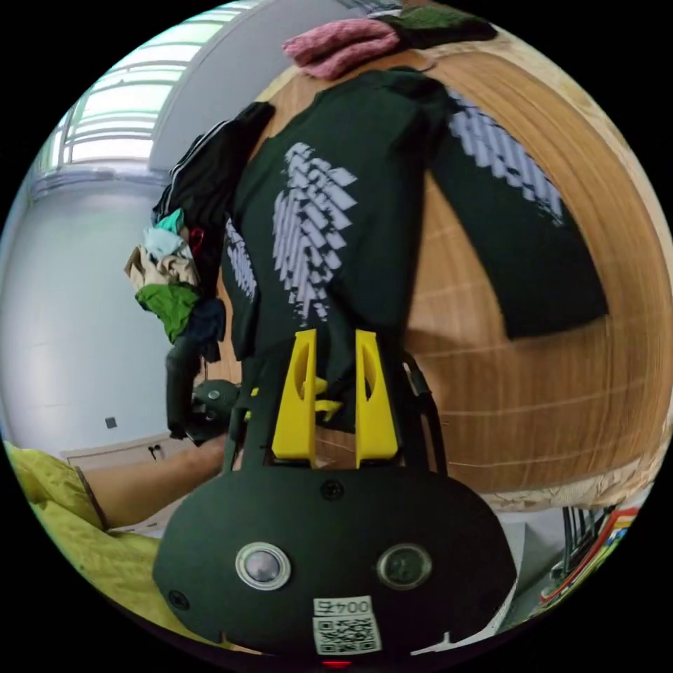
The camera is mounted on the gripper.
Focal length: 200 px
Q1. camera distance: the surface at (440, 343) less than the surface at (348, 299)? Return a boolean.
A1. true

Q2. I need to know which of the surface at (506, 288) and the surface at (263, 331) is farther from the camera.
A2. the surface at (263, 331)

Q3. How far is the surface at (427, 177) from where the picture was taken?
A3. 210 mm

Q4. Between the surface at (360, 248) and the surface at (440, 343), what's the distance?
A4. 187 mm

